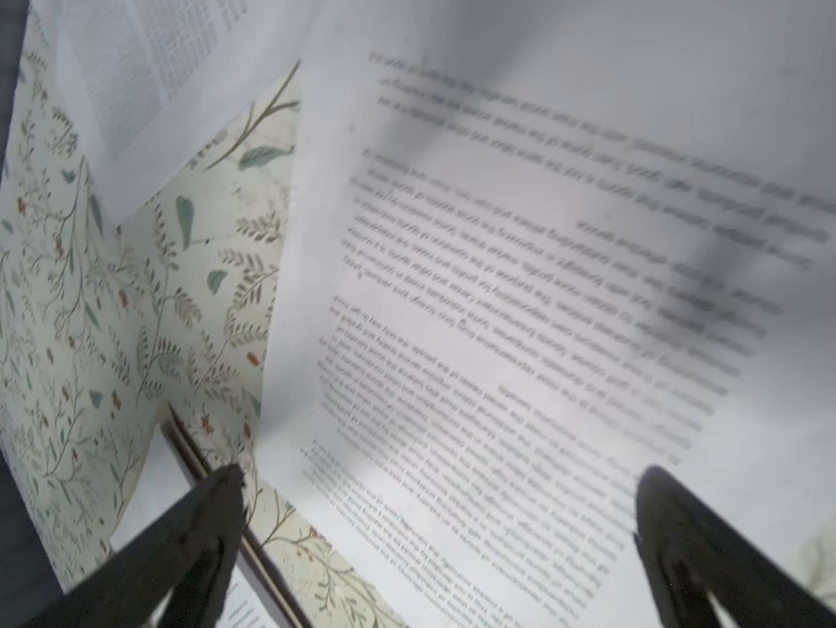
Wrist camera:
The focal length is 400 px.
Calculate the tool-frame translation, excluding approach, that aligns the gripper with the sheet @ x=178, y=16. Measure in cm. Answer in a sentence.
Aligning the claw with the sheet @ x=178, y=16 in gripper coordinates takes 13.0 cm left and 10.0 cm up.
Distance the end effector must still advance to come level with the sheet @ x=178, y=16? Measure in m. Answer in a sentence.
Counting only the direction the gripper points, the sheet @ x=178, y=16 is ahead of the jaw tips by 0.172 m.
